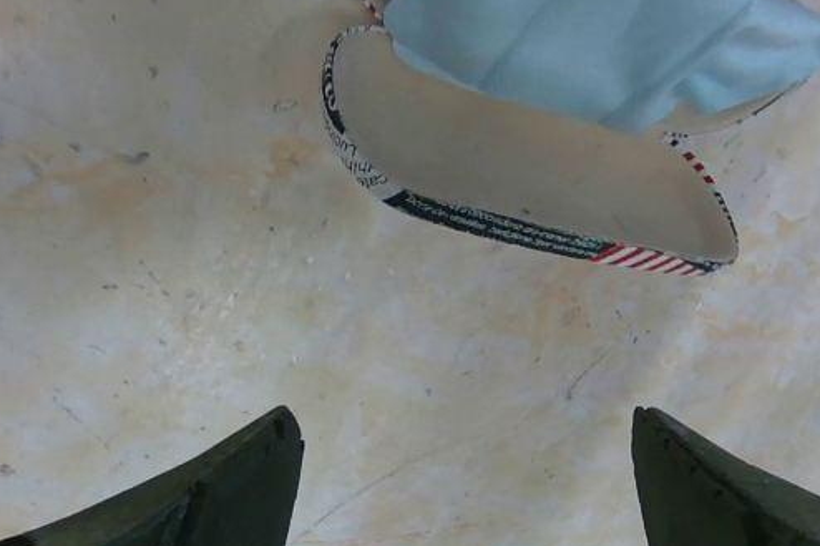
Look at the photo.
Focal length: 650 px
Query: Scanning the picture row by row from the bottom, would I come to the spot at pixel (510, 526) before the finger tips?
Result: Yes.
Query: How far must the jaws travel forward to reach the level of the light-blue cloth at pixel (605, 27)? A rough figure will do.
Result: ~0.10 m.
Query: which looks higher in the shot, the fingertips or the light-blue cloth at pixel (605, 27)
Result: The light-blue cloth at pixel (605, 27).
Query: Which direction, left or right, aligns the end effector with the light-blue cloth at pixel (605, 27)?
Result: Right.
